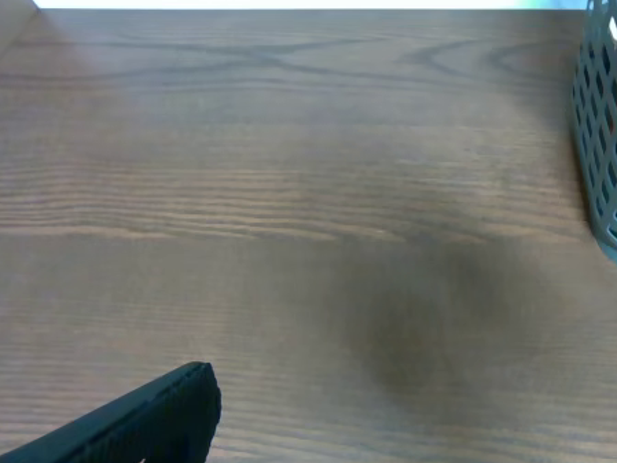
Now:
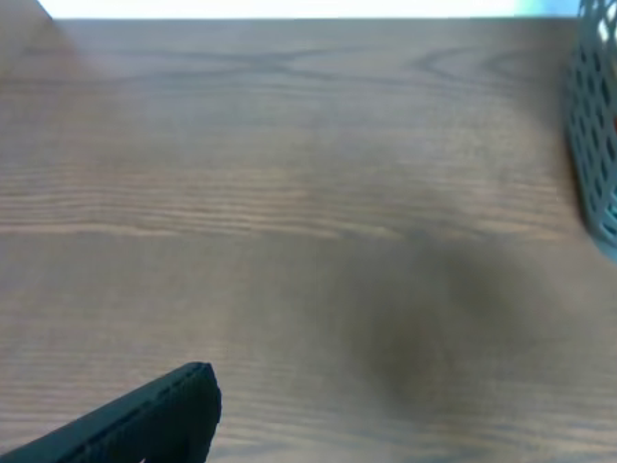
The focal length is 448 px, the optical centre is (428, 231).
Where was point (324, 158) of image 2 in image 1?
[322, 157]
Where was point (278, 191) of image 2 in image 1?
[274, 192]
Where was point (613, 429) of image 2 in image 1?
out of view
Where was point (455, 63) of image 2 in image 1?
[457, 58]
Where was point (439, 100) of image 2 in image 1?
[439, 97]
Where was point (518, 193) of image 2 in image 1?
[522, 194]
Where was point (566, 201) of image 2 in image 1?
[571, 203]
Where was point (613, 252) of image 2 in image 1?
out of view
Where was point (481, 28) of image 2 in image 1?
[483, 20]
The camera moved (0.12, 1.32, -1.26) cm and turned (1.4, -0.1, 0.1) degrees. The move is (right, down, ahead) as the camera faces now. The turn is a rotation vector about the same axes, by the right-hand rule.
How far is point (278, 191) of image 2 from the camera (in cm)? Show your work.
Same point in image 1: (274, 192)
Lens distortion: small
Corrected for the turn = (274, 192) rotated by (-1.4, 0.1, -0.1) degrees = (275, 203)
Parallax in y = 203 - 191 = 12 px
Pixels from centre = 203 - 231 = -28 px
Depth = (focal length × move down - pixels from centre × move ahead) / parallax = (448 × 1.32 - (-28) × (-1.26)) / 12 = (591.36 - 35.28) / 12 = 556.08 / 12 = 46.3 cm
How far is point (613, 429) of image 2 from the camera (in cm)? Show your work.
Same point in image 1: out of view, so can't triangulate
Estimated depth ≈ 33.3 cm
